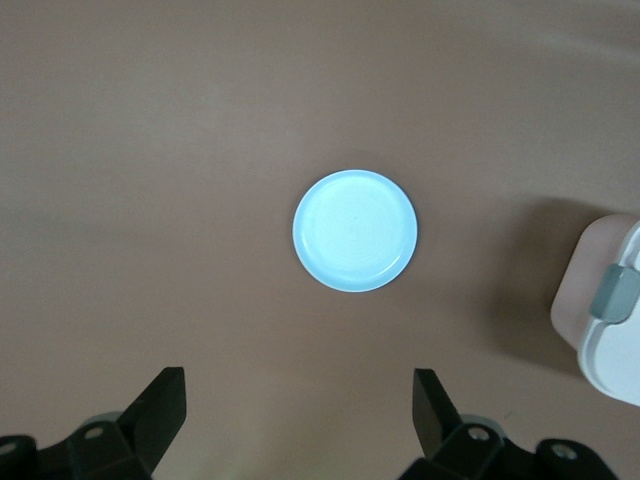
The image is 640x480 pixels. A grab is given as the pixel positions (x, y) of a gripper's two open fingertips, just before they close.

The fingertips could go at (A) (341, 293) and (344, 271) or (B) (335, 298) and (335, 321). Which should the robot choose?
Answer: A

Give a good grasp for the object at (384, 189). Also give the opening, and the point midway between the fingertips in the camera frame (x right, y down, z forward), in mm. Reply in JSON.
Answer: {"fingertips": [[361, 302], [364, 262]], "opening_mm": 64, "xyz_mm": [63, 60, 611]}

